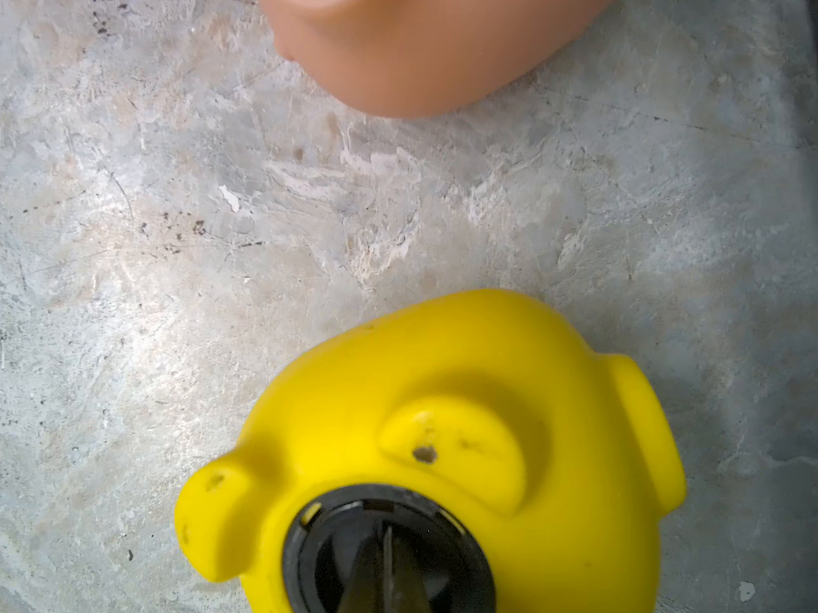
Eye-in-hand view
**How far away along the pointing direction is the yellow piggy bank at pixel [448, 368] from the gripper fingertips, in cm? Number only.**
1.5

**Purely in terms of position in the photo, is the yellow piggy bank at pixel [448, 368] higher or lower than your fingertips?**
higher

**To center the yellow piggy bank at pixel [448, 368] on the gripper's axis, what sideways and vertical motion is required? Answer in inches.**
right by 0.6 / up by 1.5

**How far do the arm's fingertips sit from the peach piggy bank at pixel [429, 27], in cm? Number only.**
11.2

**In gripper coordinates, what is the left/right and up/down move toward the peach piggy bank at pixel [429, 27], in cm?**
right by 1.1 / up by 9.9

